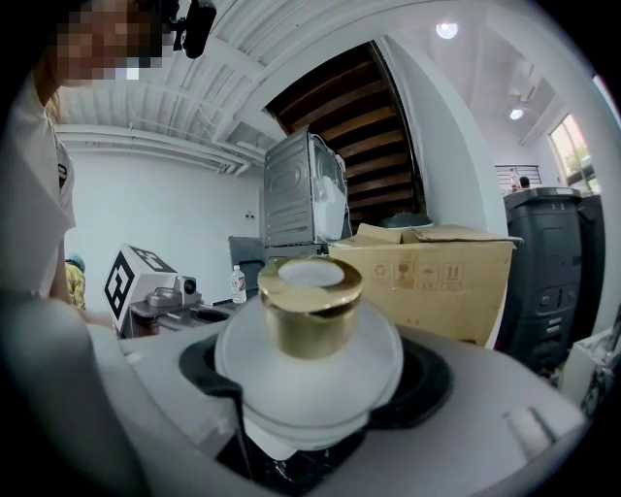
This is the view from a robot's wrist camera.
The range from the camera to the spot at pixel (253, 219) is 262.4 cm.
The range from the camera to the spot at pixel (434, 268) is 28.8 cm.
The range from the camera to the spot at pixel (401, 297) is 34.8 cm.
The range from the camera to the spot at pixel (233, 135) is 162.9 cm.
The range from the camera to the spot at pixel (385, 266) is 36.5 cm.
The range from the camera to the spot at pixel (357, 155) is 159.4 cm.
